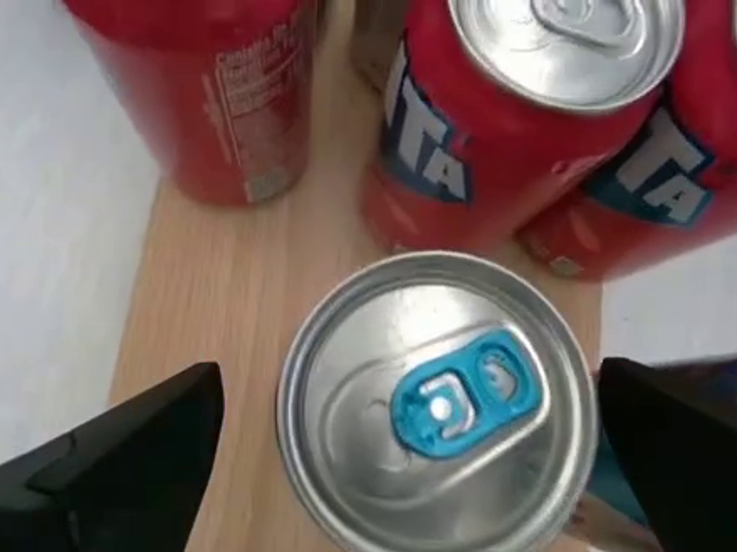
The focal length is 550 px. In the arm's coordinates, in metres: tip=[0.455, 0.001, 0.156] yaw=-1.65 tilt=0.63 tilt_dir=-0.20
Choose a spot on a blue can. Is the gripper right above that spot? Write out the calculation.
Blue can: pixel (437, 411)
Going straight down, the gripper lands at: (408, 395)
Gap right in the picture ≈ 0.003 m
Gap up in the picture ≈ -0.004 m
Picture right, in the arm's axes = (cos(yaw), sin(yaw)) = (cos(-1.65), sin(-1.65)) = (-0.079, -0.997)
Picture up, in the arm's axes = (-sin(yaw), cos(yaw)) = (0.997, -0.079)
Move = gap right × picture right + gap up × picture up = 0.003 × (-0.079, -0.997) + (-0.004) × (0.997, -0.079) = (-0.004, -0.003) m
Goal = tip + move = (0.455, 0.001) + (-0.004, -0.003) = (0.451, -0.002) m
Length of the move = √((-0.004)² + (-0.003)²) = 0.005 m
Lined up (within 0.02 m)? 0.005 < 0.02, so yes
